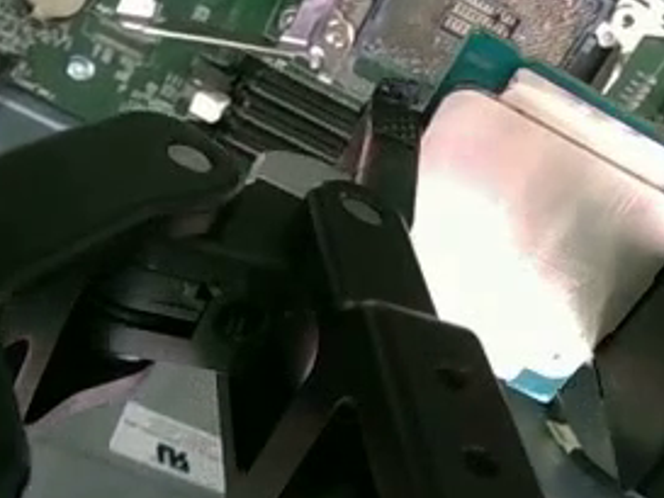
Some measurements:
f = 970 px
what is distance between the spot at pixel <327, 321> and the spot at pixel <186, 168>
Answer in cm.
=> Close to 2.3 centimetres.
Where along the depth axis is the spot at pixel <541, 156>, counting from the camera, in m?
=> 0.138 metres.
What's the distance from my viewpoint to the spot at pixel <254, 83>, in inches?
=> Its depth is about 11.8 inches.
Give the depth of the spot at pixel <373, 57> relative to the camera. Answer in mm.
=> Approximately 289 millimetres.
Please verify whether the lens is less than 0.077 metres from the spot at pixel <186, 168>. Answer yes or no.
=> No
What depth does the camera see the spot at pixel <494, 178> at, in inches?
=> Around 5.5 inches.
